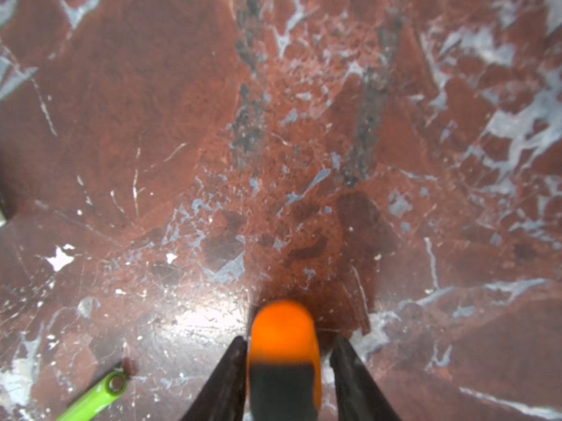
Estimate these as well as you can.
What two moves in the plane normal to the approach direction would put the TCP in line with the screwdriver at pixel (283, 325)? No need to be exact. Write numbers in words. Answer: Zero millimetres left, twenty-one millimetres up
